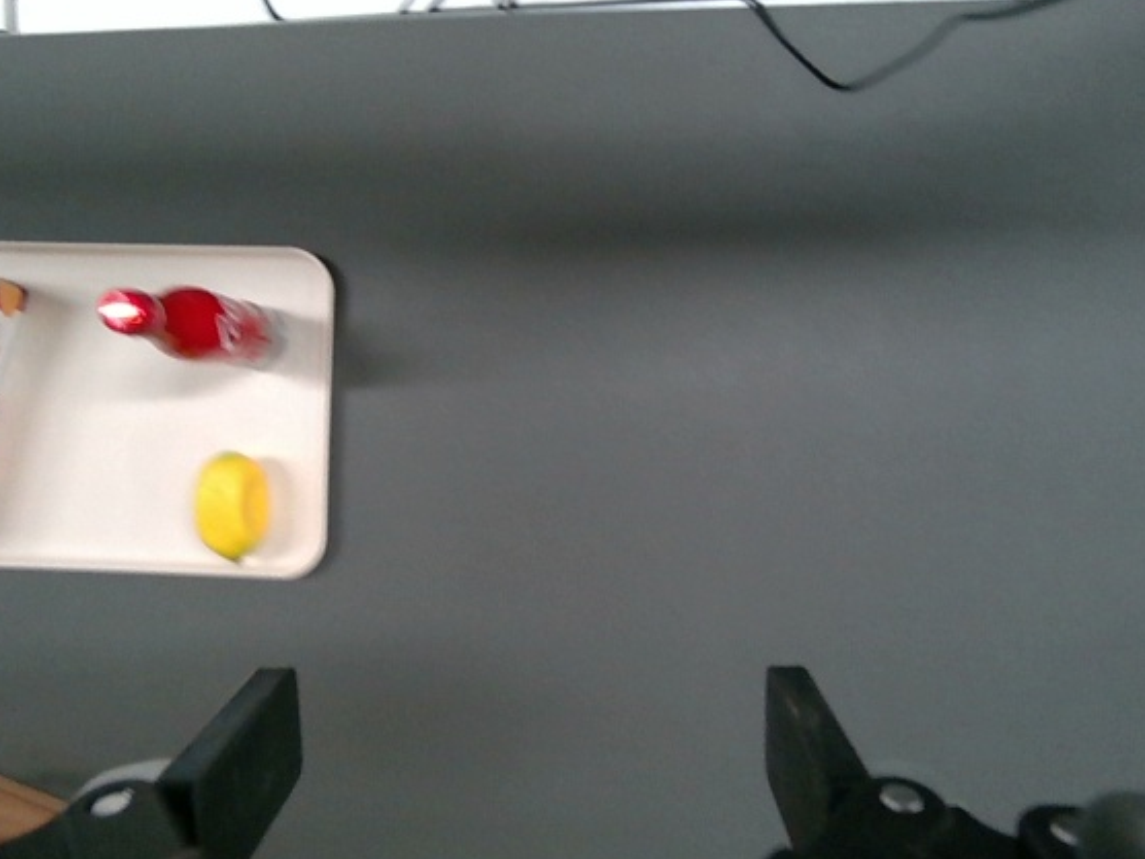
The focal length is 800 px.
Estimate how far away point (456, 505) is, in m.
0.652
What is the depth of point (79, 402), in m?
0.658
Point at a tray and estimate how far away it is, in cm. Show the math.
Pixel: (103, 429)
Endpoints: (113, 570), (121, 245)
Apparent size = sqrt((121 - 113)**2 + (570 - 245)**2) = 325 px
Physical size ~ 27.2 cm
Distance = focal length * physical size / apparent size = 800 * 27.2 / 325 = 67.0 cm
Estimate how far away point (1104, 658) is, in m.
0.639
